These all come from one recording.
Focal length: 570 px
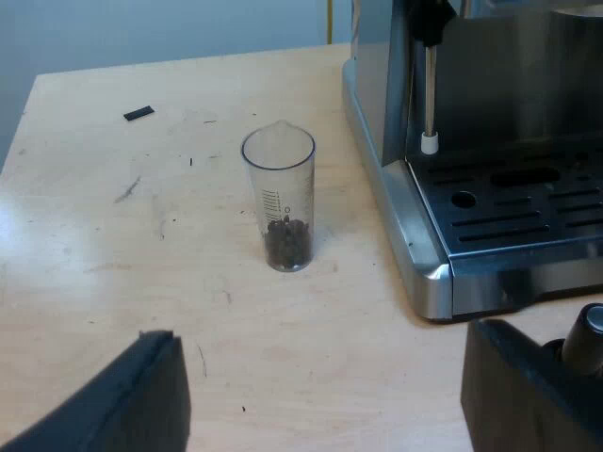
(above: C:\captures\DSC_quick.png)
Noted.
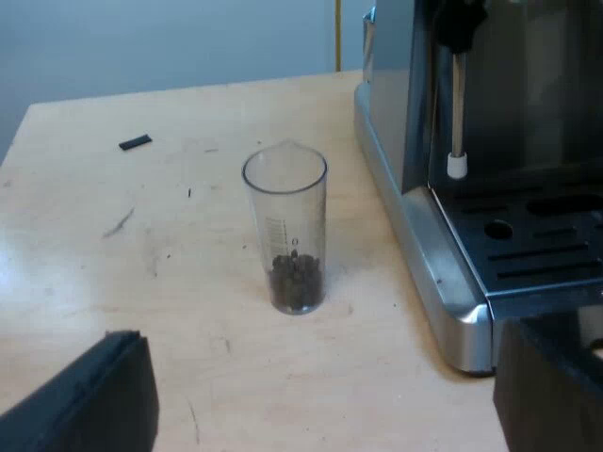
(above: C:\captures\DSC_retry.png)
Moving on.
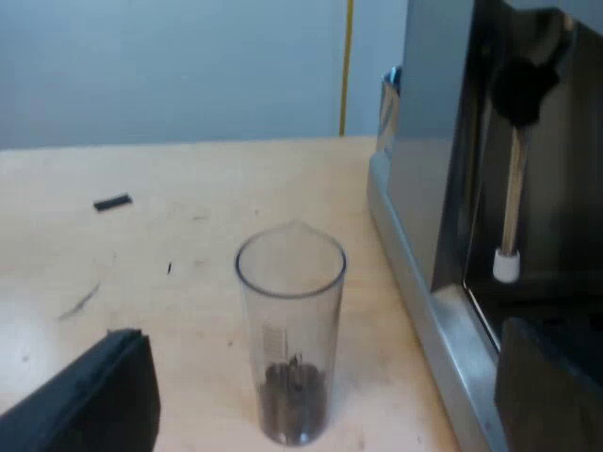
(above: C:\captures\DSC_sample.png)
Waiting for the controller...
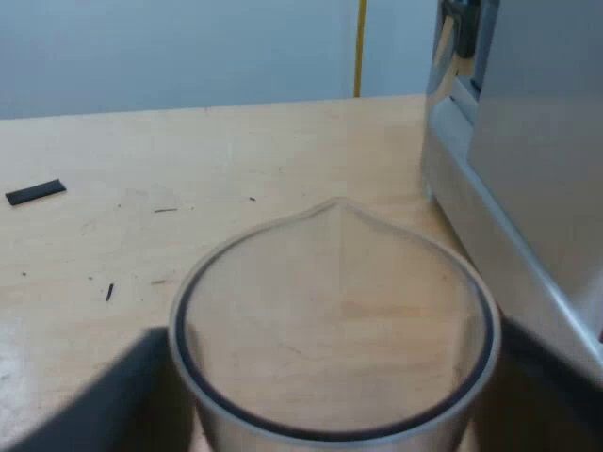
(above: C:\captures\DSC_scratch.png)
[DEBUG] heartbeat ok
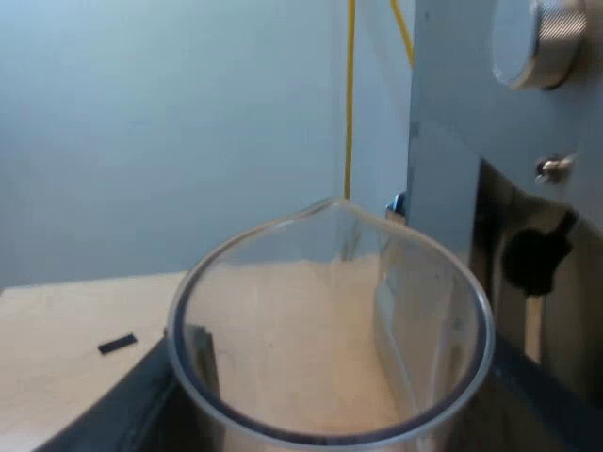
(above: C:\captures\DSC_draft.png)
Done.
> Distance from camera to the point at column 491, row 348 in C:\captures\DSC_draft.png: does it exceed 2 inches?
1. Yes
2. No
1. Yes
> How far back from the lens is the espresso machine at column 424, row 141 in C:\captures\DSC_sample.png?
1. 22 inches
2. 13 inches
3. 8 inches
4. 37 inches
2. 13 inches
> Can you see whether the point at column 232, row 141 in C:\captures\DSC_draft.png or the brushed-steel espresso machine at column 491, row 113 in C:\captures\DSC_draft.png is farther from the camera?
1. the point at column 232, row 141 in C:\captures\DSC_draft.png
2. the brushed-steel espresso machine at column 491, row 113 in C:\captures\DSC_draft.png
1. the point at column 232, row 141 in C:\captures\DSC_draft.png
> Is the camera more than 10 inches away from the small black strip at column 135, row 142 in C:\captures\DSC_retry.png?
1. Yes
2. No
1. Yes
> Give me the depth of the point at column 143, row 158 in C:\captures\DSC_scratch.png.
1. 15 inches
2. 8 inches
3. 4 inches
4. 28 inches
1. 15 inches
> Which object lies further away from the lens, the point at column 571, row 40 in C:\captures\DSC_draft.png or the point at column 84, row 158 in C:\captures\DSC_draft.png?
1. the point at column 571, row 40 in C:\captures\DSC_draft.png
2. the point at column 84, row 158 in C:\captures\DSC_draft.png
2. the point at column 84, row 158 in C:\captures\DSC_draft.png
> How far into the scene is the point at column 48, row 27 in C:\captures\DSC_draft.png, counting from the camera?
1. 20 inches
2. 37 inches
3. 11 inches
2. 37 inches
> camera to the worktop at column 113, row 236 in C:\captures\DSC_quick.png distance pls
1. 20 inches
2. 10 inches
1. 20 inches
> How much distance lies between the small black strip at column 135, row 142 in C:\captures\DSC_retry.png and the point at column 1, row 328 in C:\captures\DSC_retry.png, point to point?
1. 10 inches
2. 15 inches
1. 10 inches
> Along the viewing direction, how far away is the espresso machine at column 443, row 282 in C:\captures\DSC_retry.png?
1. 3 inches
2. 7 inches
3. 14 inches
3. 14 inches
